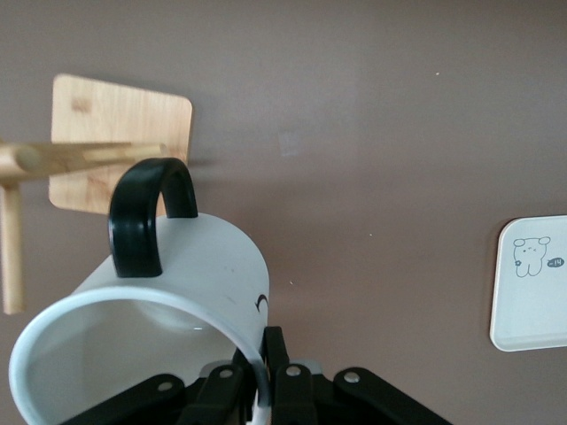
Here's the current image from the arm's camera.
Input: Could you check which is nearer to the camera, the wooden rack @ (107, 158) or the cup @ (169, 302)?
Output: The cup.
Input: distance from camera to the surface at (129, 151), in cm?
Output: 29.5 cm.
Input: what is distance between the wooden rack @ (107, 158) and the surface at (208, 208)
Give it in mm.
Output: 172 mm.
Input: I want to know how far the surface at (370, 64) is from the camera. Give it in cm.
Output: 43.6 cm.
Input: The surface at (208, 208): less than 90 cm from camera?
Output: Yes.
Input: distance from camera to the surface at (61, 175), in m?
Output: 0.426 m.
